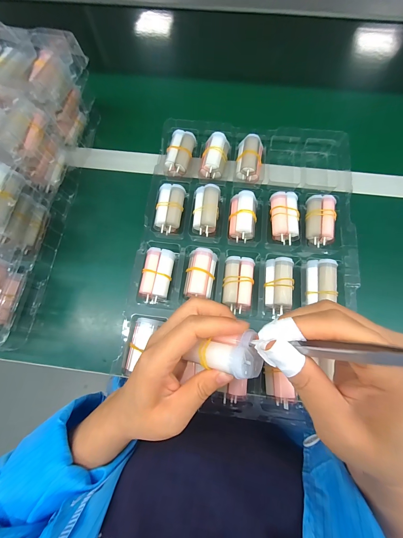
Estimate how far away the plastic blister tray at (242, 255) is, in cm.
32.3
